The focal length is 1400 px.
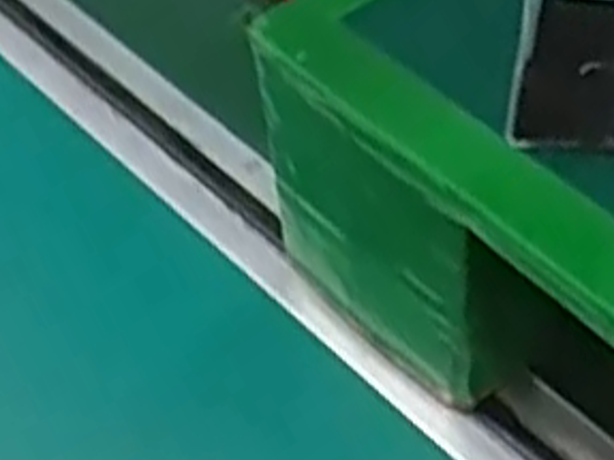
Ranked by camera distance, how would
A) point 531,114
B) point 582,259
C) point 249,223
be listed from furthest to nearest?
point 249,223
point 531,114
point 582,259

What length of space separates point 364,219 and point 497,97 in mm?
60

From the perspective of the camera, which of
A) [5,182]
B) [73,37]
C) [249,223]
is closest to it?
[249,223]

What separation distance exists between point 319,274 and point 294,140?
0.056m

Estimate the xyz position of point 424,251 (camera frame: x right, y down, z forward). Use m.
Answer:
(0.034, 0.006, 0.399)

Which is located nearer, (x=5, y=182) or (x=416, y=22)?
(x=416, y=22)

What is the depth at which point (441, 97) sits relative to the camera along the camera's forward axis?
1.237ft

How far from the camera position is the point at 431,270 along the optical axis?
40.0 centimetres

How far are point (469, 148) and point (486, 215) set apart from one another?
2.0cm

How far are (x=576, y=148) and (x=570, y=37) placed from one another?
0.147ft

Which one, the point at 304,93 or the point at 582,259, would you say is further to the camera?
the point at 304,93

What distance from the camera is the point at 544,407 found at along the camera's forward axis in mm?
449

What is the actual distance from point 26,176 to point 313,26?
0.298 metres

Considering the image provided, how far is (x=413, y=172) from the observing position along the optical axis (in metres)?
0.370

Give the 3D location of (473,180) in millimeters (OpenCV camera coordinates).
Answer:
(43, -13, 363)

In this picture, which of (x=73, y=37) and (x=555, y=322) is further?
(x=73, y=37)

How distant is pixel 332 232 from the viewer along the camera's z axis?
0.435 metres

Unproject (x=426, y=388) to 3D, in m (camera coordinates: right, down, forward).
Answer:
(0.038, 0.050, 0.441)

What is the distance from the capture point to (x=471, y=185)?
0.363m

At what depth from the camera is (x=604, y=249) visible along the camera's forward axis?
0.335m

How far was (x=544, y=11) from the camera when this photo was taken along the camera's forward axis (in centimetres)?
40.0

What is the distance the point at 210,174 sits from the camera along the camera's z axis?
0.527 metres

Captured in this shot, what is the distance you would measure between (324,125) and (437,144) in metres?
0.042
